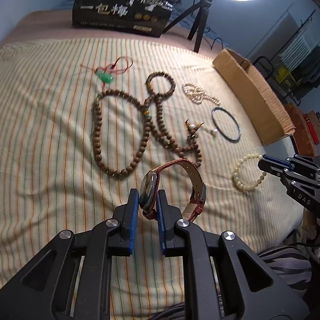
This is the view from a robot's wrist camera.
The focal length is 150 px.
### Estimate the distance that separates the point at 92,160 and the watch at pixel 149,194.
0.072 metres.

### Under 0.19 metres from the camera, the watch at pixel 149,194?
Yes.

### depth of the point at 273,134
0.249 metres.

### How far does the camera sit from the point at 92,160?
0.141 metres.

### Work out how far the point at 76,152 is from the camera's viewpoint.
0.135 metres.

